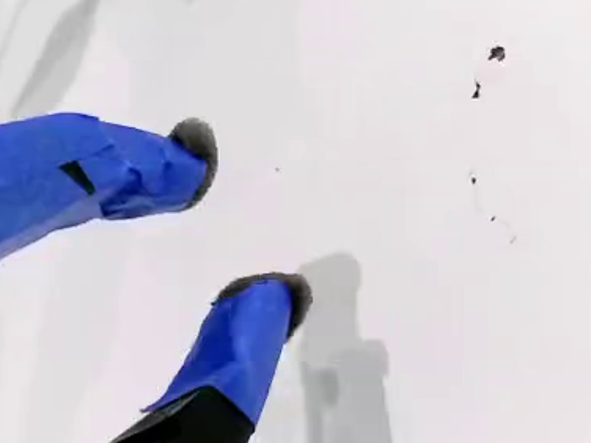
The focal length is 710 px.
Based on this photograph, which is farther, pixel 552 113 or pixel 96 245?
pixel 96 245

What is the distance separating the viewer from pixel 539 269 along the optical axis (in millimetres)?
119

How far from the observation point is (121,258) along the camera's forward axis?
0.214m

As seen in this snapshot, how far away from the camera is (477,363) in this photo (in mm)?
124

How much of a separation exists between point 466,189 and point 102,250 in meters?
0.127

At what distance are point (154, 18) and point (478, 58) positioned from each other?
137 millimetres

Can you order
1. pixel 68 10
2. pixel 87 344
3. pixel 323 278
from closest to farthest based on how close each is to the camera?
pixel 323 278 < pixel 87 344 < pixel 68 10

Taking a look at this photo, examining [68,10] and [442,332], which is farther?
[68,10]

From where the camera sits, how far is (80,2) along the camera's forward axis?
0.288 metres

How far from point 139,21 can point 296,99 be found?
0.319 ft

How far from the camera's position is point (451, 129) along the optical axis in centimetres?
14.1

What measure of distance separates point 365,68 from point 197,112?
0.063 metres

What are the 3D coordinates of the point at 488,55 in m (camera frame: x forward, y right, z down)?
(0.139, 0.038, -0.033)

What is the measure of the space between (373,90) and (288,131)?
27 millimetres

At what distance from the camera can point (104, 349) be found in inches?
8.14

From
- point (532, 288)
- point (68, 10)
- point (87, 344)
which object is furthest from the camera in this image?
point (68, 10)

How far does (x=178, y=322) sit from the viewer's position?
0.615 feet

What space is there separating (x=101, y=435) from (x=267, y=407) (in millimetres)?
63

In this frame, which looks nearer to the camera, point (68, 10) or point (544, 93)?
point (544, 93)

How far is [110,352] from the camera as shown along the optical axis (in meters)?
0.204

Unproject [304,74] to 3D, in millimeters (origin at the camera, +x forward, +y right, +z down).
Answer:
(178, 2, -37)

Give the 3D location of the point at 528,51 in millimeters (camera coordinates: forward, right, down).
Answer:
(133, 44, -32)

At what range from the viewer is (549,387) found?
113mm
